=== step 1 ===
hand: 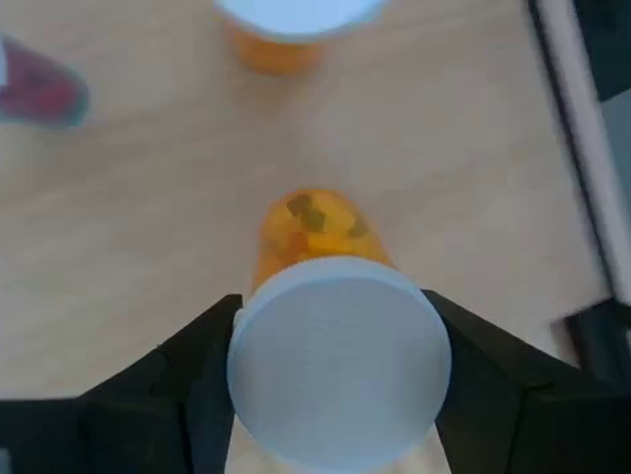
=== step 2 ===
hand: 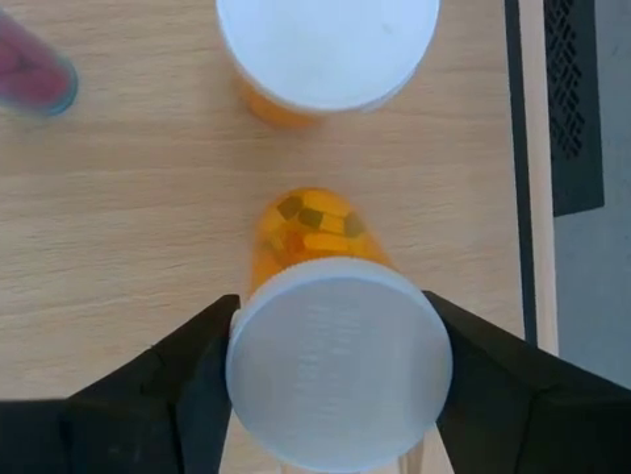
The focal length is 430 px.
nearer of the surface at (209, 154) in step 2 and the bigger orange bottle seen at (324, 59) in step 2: The bigger orange bottle seen at (324, 59) in step 2
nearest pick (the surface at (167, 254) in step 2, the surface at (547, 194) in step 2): The surface at (167, 254) in step 2
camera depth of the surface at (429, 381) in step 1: 80 mm
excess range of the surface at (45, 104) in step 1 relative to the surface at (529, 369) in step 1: 48 mm
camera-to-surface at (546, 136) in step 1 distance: 168 mm
